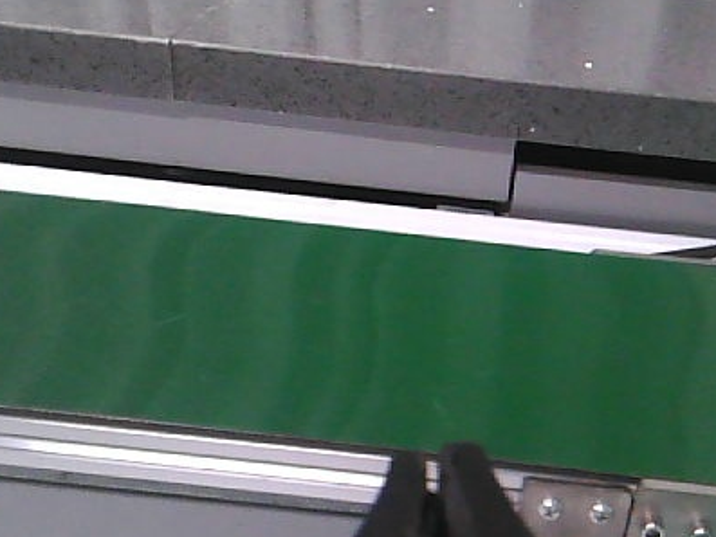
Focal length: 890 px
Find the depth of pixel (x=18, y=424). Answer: Roughly 28.8 centimetres from the viewpoint.
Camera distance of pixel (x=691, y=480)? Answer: It's about 26.7 centimetres away.
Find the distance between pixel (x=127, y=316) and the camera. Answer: Approximately 33.7 centimetres.
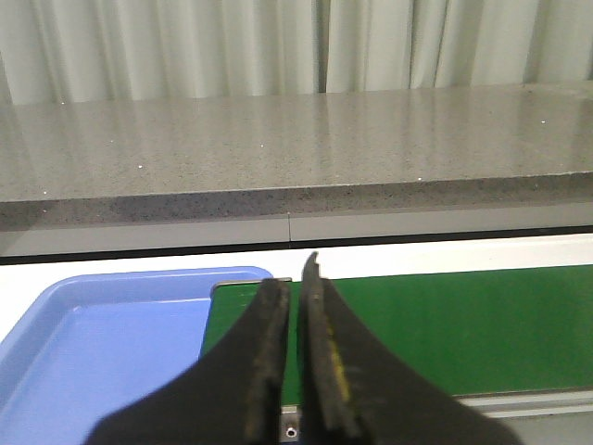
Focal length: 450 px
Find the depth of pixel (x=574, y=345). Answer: Roughly 35.2 centimetres from the viewpoint.
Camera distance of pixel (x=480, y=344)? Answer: It's about 35.9 centimetres away.
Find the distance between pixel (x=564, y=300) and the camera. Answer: Approximately 40.1 centimetres.
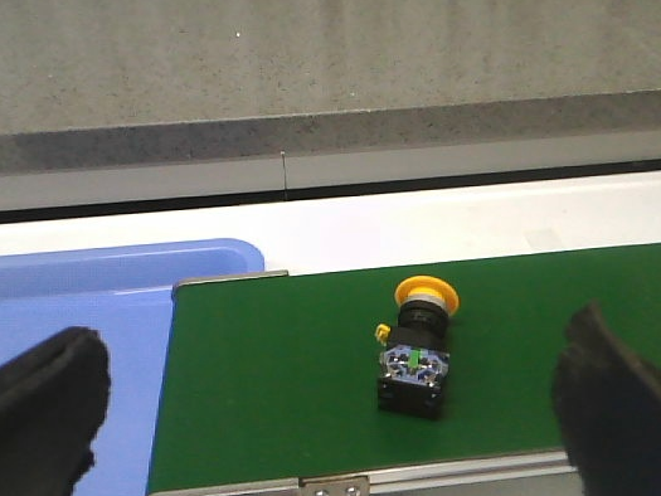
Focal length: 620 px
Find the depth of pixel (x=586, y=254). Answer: Roughly 42.4 centimetres from the viewpoint.
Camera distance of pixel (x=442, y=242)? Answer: It's about 54.9 centimetres away.
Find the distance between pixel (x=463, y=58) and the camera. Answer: Approximately 62.8 centimetres.
